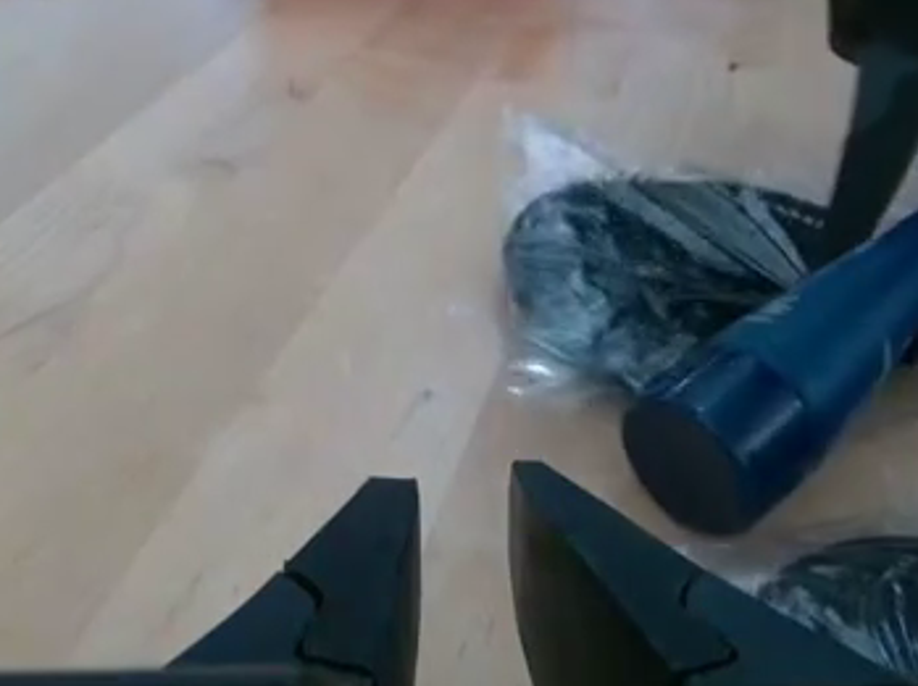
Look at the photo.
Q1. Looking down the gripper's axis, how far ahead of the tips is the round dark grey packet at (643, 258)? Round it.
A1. roughly 4 in

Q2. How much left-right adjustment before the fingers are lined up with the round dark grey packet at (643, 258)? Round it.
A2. 2 in to the right

